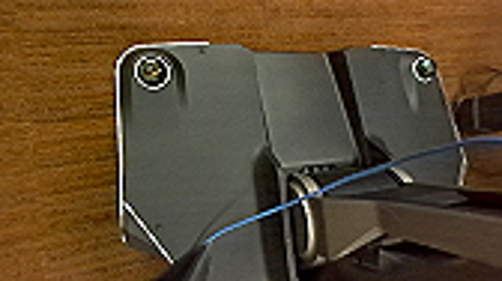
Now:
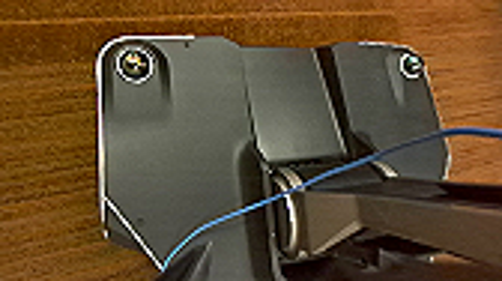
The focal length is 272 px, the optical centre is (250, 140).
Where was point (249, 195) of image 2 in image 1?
[264, 201]
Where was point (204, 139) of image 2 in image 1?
[220, 144]
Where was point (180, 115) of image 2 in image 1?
[196, 121]
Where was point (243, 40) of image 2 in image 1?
[255, 44]
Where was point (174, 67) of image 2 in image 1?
[189, 73]
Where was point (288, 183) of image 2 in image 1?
[305, 189]
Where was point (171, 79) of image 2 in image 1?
[187, 85]
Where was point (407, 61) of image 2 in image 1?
[420, 64]
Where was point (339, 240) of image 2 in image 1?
[359, 246]
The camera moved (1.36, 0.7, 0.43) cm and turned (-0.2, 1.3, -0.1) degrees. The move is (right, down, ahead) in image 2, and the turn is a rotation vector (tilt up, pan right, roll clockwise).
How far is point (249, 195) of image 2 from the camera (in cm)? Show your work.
Match in image 1: (264, 201)
Lens distortion: small
Corrected for the turn = (264, 201) rotated by (0.2, -1.3, 0.1) degrees = (258, 200)
Disparity in x = 258 − 249 = 9 px, too small to triangulate
Depth ≈ 40.6 cm
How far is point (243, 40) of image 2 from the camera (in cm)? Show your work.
Match in image 1: (255, 44)
Lens distortion: small
Corrected for the turn = (255, 44) rotated by (0.2, -1.3, 0.1) degrees = (249, 43)
Disparity in x = 249 − 243 = 6 px, too small to triangulate
Depth ≈ 77.6 cm
